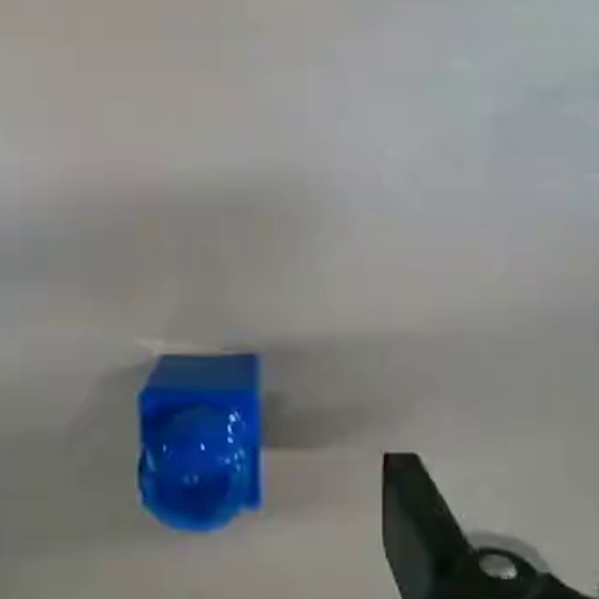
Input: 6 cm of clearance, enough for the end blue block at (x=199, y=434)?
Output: Yes.
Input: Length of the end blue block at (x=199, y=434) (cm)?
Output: 5
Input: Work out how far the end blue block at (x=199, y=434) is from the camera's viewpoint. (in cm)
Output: 18
